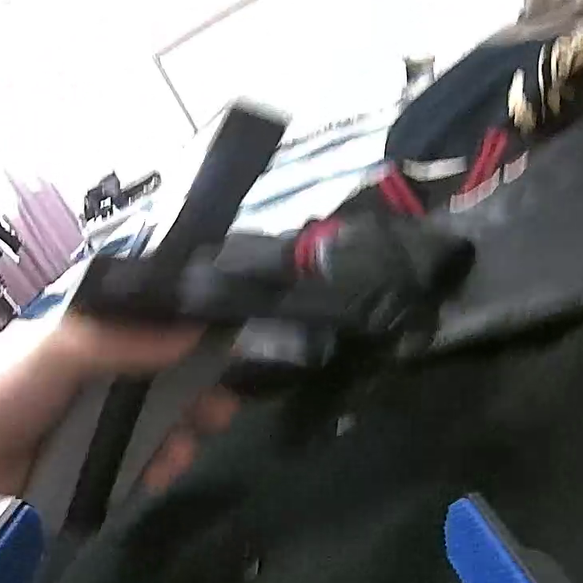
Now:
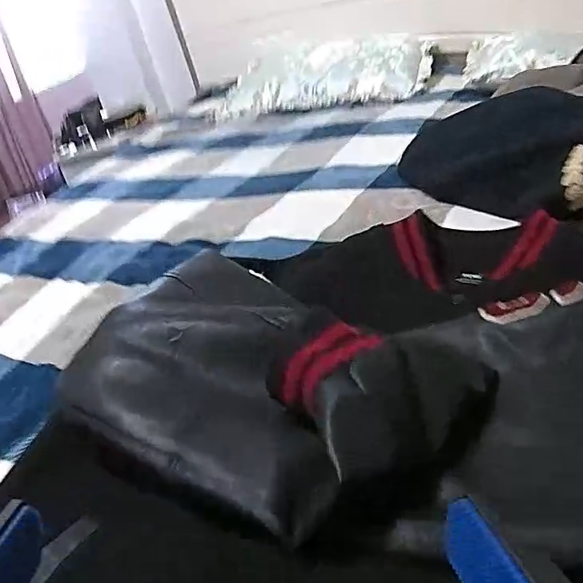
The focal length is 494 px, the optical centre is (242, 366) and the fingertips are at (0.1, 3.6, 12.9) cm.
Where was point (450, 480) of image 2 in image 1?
[447, 306]
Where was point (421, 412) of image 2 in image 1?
[408, 258]
